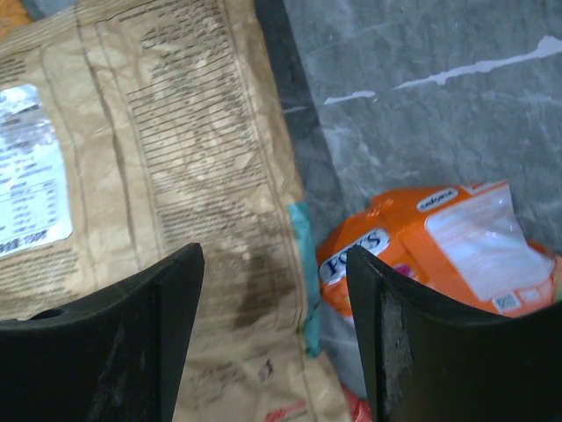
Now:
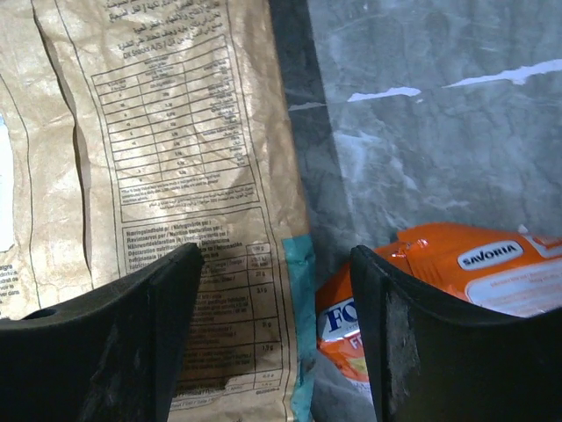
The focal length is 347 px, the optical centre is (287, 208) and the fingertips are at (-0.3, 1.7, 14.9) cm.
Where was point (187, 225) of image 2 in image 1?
[209, 203]
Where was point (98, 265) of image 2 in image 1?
[141, 243]
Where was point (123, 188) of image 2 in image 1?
[155, 180]
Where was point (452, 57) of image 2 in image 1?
[394, 68]
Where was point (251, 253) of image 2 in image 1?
[263, 220]
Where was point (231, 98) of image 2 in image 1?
[240, 99]
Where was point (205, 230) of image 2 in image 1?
[224, 206]
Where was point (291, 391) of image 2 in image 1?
[303, 325]
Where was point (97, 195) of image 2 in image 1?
[135, 188]
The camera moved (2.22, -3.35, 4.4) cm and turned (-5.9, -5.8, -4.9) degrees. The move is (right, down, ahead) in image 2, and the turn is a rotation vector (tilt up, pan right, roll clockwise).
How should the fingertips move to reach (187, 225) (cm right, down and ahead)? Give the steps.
In image 1: (209, 203)
Lens distortion: small
Without the rotation = (209, 203) rotated by (5.9, 5.8, 4.9) degrees = (247, 162)
Parallax in y = 162 − 225 = -63 px
Pixels from centre = 162 − 208 = -46 px
Depth = (focal length × move down − pixels from centre × move ahead) ÷ parallax = (347 × (-3.35) − (-46) × 4.4) ÷ (-63) = (-1162.45 − (-202.4)) ÷ (-63) = -960.05 ÷ (-63) = 15.2 cm
Right of the camera = (x − centre x) × depth ÷ focal length = (187 − 287) × 15.2 ÷ 347 = -4.4 cm
Down from the camera = (y − centre y) × depth ÷ focal length = (225 − 208) × 15.2 ÷ 347 = 0.7 cm
From the fingertips = (right, down, depth) − fingertips = (-4.4, 0.7, 15.2) − (-0.3, 1.7, 14.9) = (-4.1, -1.0, 0.3) cm
Between the fingers? maybe
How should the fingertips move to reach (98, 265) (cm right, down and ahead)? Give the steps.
In image 1: (141, 243)
Lens distortion: small
Without the rotation = (141, 243) rotated by (5.9, 5.8, 4.9) degrees = (180, 196)
Parallax in x = 180 − 98 = 82 px
Pixels from centre = 180 − 287 = -107 px
Depth = (focal length × move right − pixels from centre × move ahead) ÷ parallax = (347 × 2.22 − (-107) × 4.4) ÷ 82 = (770.34 − (-470.8)) ÷ 82 = 1241.14 ÷ 82 = 15.1 cm
Right of the camera = (x − centre x) × depth ÷ focal length = (98 − 287) × 15.1 ÷ 347 = -8.2 cm
Down from the camera = (y − centre y) × depth ÷ focal length = (265 − 208) × 15.1 ÷ 347 = 2.5 cm
From the fingertips = (right, down, depth) − fingertips = (-8.2, 2.5, 15.1) − (-0.3, 1.7, 14.9) = (-7.9, 0.8, 0.2) cm
Between the fingers? no
